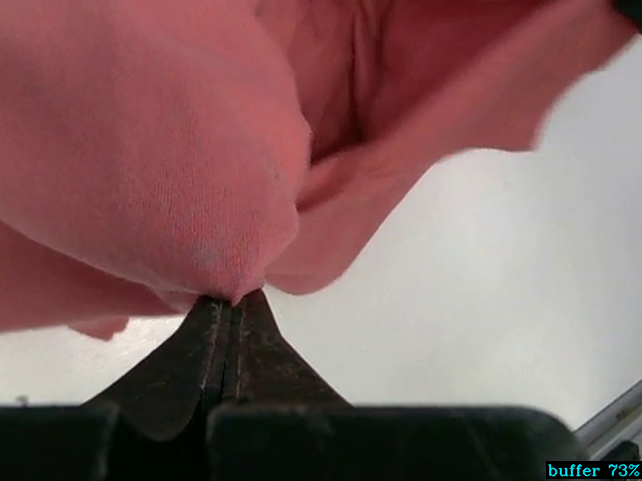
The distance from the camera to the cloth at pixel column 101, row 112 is 143 millimeters.
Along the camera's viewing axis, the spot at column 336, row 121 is 307 millimeters out.
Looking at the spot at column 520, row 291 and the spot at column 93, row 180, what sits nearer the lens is the spot at column 93, row 180.
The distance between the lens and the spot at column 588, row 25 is 265 millimeters.
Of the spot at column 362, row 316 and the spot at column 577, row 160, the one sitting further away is the spot at column 577, row 160.
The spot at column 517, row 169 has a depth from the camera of 468 millimeters.
